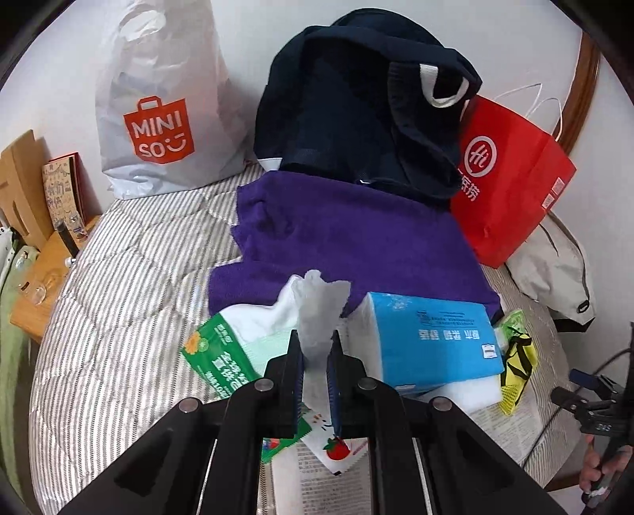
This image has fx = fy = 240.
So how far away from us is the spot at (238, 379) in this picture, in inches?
6.6 inches

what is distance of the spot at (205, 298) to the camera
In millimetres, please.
230 millimetres

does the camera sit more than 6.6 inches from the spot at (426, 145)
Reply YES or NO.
YES

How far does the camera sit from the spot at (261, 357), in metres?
0.174 metres

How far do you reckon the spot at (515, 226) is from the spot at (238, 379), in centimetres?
45.4 centimetres

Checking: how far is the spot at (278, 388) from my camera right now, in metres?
0.076 metres

